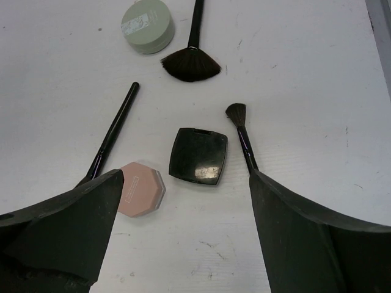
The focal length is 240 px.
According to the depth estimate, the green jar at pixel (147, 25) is 34.0cm from the camera.
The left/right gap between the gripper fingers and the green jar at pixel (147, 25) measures 6.4cm to the left.
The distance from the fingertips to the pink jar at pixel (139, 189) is 15.8cm.
